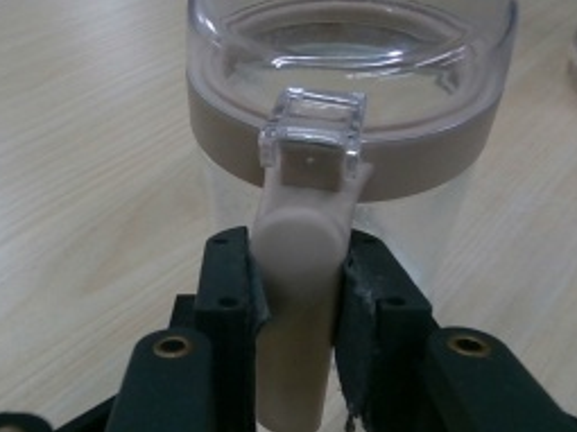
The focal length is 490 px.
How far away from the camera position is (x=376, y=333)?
7.6 centimetres

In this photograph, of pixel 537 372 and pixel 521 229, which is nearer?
pixel 537 372

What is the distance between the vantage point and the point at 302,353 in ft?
0.298

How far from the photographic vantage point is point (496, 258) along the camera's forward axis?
0.204 meters

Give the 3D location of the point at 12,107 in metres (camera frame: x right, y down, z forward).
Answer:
(-0.164, -0.065, 0.282)

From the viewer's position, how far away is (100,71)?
315 mm

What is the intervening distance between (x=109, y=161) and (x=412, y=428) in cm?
20.9

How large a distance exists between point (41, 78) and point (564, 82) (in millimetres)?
326

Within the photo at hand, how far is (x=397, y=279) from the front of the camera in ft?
0.275

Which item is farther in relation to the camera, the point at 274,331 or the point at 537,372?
the point at 537,372

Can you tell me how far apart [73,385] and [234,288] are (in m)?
0.110

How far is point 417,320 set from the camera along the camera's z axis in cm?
7.5

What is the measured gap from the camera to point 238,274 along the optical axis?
84mm

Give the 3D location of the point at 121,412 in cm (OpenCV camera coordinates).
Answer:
(-2.0, 2.4, 5.6)

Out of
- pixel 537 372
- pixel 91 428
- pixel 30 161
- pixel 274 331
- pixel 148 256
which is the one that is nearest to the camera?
pixel 91 428

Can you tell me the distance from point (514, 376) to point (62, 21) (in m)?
0.409

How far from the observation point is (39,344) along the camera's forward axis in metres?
0.167

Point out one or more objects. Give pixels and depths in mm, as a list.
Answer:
- beige latch handle [297,301]: 85 mm
